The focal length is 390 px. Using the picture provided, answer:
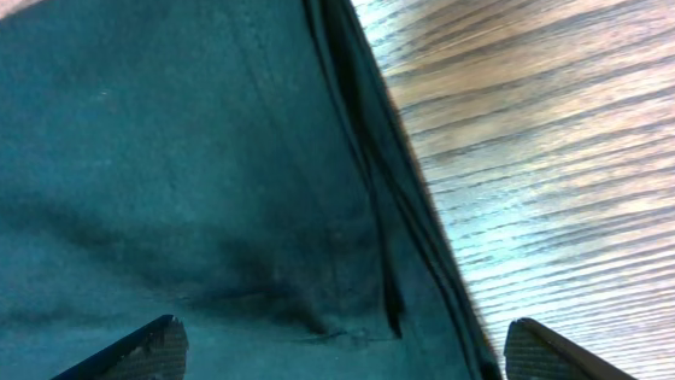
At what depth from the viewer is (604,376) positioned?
62 mm

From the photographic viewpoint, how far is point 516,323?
0.090 m

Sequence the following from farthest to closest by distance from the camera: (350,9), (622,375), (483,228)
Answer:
(483,228) → (350,9) → (622,375)

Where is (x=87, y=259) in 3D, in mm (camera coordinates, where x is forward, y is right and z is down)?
(170, -108, 30)

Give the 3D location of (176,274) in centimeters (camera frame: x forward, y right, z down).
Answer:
(16.6, -6.8, 3.6)

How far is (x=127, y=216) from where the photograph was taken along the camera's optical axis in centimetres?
15.6

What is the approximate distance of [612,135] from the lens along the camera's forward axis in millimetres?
116

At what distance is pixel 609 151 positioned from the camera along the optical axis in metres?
0.118

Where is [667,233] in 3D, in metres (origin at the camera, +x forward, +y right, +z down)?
(0.127, 0.110, 0.015)

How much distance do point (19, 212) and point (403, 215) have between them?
0.516 ft

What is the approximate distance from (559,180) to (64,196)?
0.183 metres

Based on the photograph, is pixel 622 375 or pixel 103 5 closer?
pixel 622 375

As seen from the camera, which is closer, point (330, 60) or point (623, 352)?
point (330, 60)

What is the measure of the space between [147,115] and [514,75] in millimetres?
119

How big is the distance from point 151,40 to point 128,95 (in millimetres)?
22

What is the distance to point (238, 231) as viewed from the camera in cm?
15.2

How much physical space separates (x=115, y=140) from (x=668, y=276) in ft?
0.667

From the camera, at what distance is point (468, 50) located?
0.364 ft

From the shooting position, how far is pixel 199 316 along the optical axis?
176 mm

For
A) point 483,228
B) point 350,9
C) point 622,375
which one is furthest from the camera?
point 483,228

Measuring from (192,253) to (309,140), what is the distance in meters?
0.072

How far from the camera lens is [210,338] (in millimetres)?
181

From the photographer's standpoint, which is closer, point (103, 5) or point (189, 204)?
point (103, 5)
